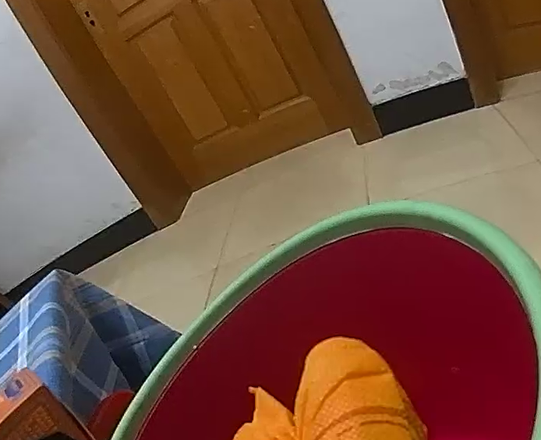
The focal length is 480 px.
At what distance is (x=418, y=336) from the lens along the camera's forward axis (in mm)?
287

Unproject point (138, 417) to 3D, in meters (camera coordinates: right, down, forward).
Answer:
(-0.083, 0.112, 0.261)

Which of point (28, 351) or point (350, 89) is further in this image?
point (350, 89)

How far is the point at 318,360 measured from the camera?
13.0 cm

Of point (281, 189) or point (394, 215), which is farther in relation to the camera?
point (281, 189)

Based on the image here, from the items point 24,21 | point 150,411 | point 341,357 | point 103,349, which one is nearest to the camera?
point 341,357

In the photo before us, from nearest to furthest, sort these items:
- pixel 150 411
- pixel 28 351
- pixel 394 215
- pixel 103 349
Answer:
pixel 394 215 < pixel 150 411 < pixel 28 351 < pixel 103 349

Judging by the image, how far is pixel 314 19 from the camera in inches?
59.42

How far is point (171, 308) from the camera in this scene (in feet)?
4.72

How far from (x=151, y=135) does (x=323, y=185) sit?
841mm

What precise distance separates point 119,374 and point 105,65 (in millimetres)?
1692

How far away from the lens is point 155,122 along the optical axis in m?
2.00

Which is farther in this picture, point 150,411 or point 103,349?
point 103,349

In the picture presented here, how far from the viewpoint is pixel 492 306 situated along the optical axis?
0.694 feet

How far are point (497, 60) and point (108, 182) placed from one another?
1.61 meters

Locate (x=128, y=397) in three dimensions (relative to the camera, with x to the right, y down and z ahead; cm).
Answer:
(-12.5, 14.1, 37.4)

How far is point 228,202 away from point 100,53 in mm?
851

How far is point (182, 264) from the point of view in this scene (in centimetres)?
164.1

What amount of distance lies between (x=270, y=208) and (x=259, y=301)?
1.33 metres

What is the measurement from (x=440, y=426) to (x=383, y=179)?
3.797 feet

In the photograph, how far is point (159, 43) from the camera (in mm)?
1813

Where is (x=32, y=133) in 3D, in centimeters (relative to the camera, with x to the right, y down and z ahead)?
(-99.3, -41.7, 181.5)

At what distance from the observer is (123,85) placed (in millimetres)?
1912
